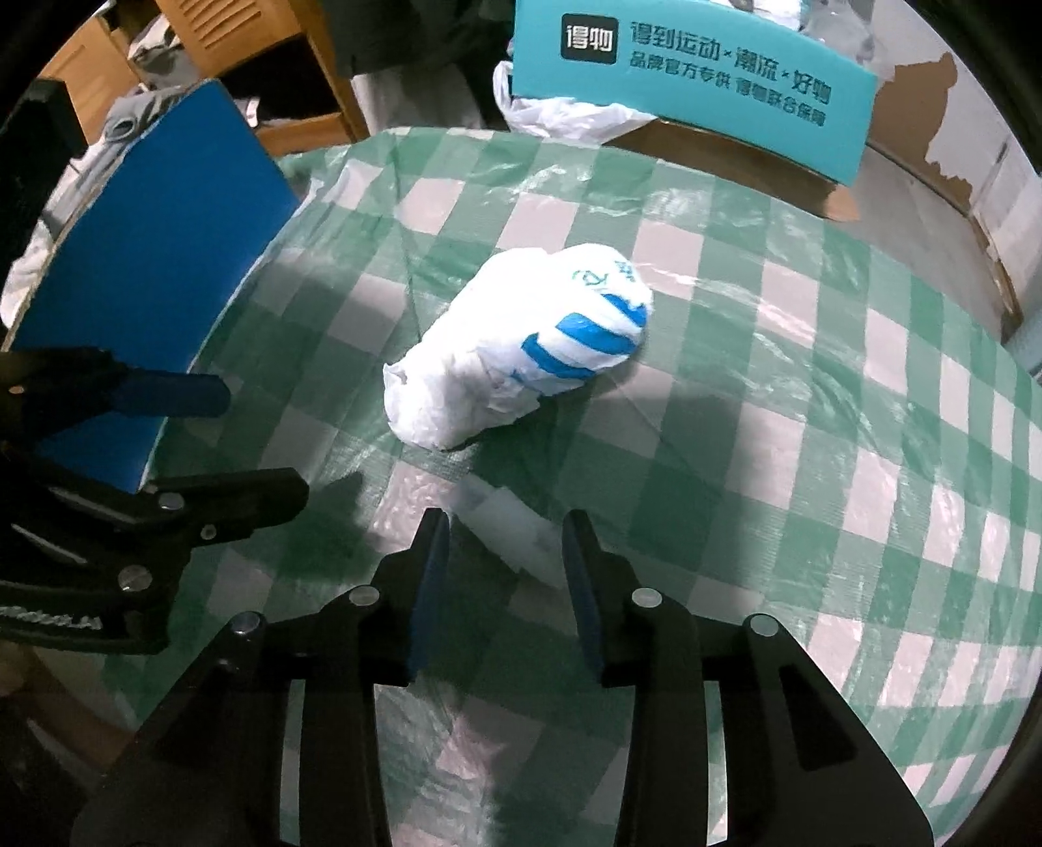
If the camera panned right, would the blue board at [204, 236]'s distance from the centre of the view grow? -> yes
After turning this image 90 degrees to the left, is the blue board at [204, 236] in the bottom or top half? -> bottom
